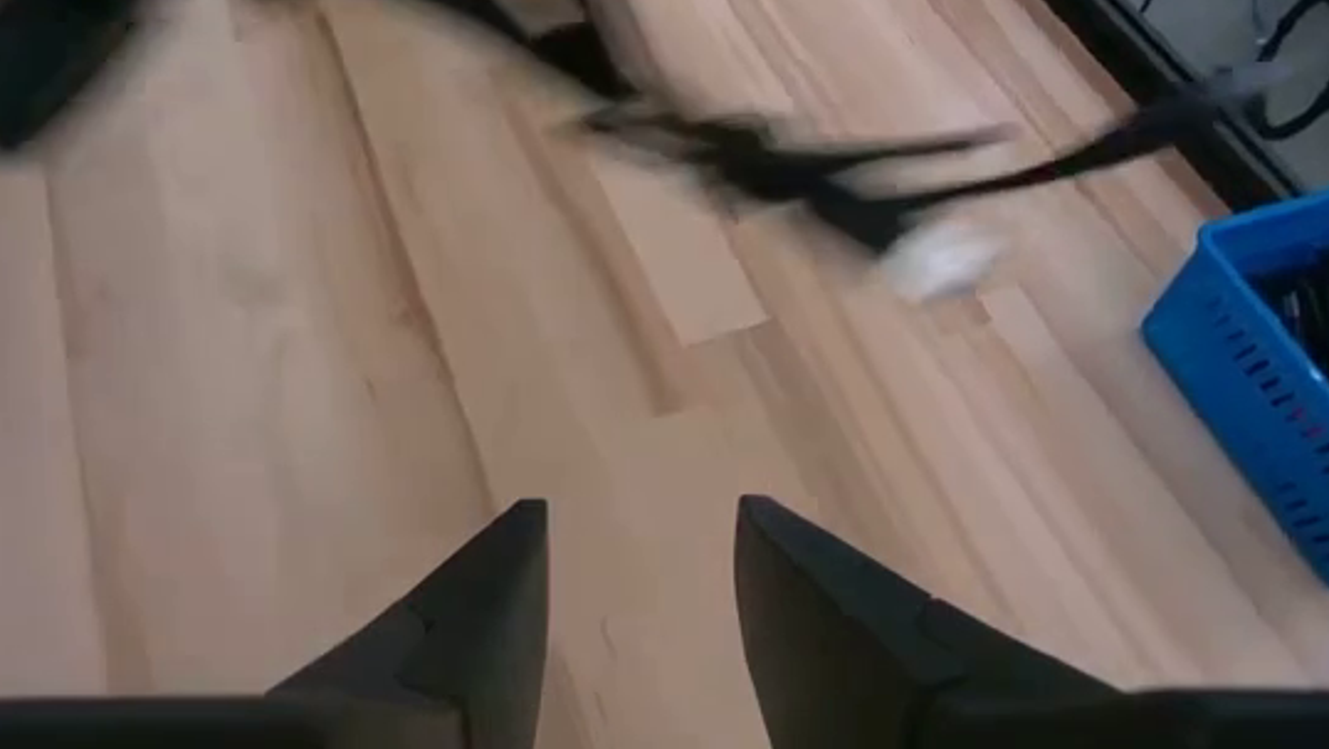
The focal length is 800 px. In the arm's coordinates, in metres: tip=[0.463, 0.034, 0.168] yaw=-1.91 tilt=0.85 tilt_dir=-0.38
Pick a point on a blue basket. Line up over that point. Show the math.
Blue basket: at (1285, 426)
Going straight down, the gripper lands at: (579, 698)
Error right in the picture: about 0.261 m
Error up in the picture: about 0.094 m
Picture right, in the arm's axes = (cos(yaw), sin(yaw)) = (cos(-1.91), sin(-1.91)) = (-0.333, -0.943)
Picture up, in the arm's axes = (-sin(yaw), cos(yaw)) = (0.943, -0.333)
Move = error right * picture right + error up * picture up = 0.261 * (-0.333, -0.943) + 0.094 * (0.943, -0.333) = (0.002, -0.277) m
Target = tip + move = (0.463, 0.034) + (0.002, -0.277) = (0.465, -0.243) m
Distance to move = sqrt(0.002^2 + (-0.277)^2) = 0.277 m
Lined up before moving (within 0.02 m)? 0.277 >= 0.02, so no
